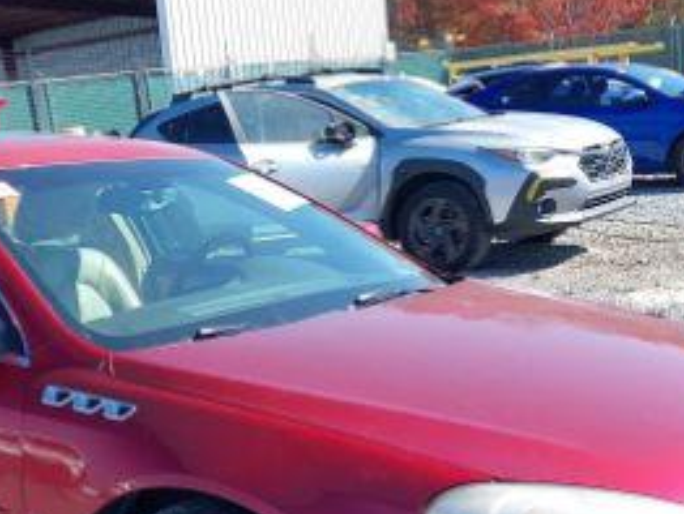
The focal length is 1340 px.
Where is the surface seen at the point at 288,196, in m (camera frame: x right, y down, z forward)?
(-0.18, -0.20, 4.56)

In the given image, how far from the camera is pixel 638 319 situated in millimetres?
3928

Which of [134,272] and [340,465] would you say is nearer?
[340,465]

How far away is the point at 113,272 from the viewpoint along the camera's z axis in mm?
3710

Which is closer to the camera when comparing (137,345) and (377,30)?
(137,345)

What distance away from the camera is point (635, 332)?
3.72 m

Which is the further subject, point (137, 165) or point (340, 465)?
point (137, 165)

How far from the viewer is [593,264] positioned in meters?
10.9

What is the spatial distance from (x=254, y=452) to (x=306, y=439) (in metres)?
0.12

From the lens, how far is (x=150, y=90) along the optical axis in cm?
2451

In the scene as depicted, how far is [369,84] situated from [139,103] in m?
12.9

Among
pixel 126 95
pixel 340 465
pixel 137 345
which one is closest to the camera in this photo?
pixel 340 465

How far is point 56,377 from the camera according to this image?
3.26 m

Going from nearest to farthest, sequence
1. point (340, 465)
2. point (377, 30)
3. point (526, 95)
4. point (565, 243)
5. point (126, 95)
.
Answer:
point (340, 465), point (565, 243), point (526, 95), point (126, 95), point (377, 30)

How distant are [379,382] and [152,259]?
103 cm

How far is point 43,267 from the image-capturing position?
11.7 feet

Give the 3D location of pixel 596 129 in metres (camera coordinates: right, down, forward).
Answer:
(2.02, -1.01, 11.35)

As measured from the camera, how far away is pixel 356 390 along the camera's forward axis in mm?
3045

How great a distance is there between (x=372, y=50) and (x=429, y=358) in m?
33.7

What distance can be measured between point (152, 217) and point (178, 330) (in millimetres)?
681

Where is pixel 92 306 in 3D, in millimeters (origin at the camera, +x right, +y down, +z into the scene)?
(-655, 127, 3504)

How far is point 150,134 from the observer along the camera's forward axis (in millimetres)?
11467

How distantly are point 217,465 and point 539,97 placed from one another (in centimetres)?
1390
